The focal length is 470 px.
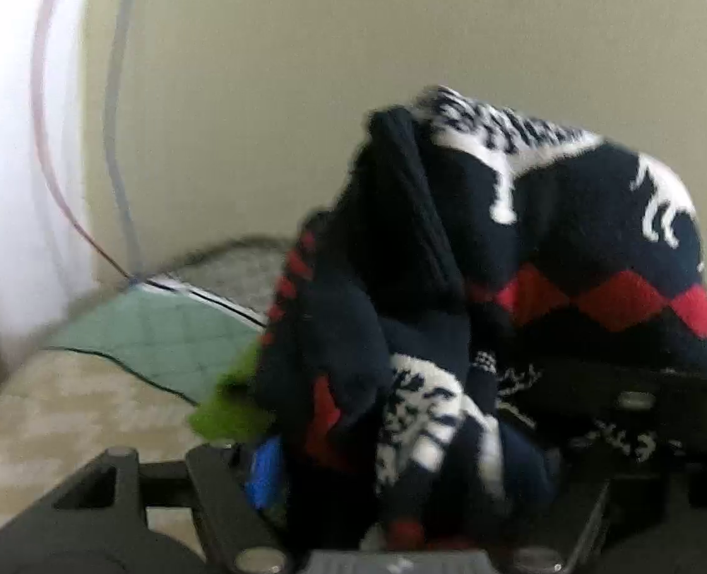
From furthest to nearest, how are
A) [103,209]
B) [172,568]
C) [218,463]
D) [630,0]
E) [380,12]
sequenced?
1. [103,209]
2. [380,12]
3. [630,0]
4. [218,463]
5. [172,568]

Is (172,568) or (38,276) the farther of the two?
(38,276)

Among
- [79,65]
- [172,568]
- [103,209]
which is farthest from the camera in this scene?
[103,209]

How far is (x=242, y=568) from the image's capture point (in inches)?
2.25

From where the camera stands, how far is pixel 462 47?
0.886 ft

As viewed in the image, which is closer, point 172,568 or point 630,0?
point 172,568

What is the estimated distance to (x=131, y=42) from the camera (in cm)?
32.0

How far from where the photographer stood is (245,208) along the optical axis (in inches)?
14.75

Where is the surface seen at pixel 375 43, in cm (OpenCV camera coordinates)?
(1.1, -16.4, 28.5)

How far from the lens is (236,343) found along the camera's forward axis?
26.6 cm

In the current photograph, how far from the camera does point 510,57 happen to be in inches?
10.37

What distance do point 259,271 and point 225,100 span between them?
0.137 m

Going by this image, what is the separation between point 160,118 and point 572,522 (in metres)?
0.392

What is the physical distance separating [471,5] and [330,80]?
0.359 ft

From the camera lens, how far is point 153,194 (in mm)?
387

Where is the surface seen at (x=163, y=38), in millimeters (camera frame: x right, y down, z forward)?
(-155, -197, 314)

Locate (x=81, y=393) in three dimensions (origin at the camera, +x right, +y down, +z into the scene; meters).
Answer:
(-0.152, 0.056, 0.224)

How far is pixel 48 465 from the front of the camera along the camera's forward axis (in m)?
0.185

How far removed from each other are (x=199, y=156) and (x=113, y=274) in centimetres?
15.1

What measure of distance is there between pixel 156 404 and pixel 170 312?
0.233ft

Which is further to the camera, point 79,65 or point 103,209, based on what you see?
point 103,209

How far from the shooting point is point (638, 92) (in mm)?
243

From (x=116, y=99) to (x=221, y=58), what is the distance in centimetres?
11.1
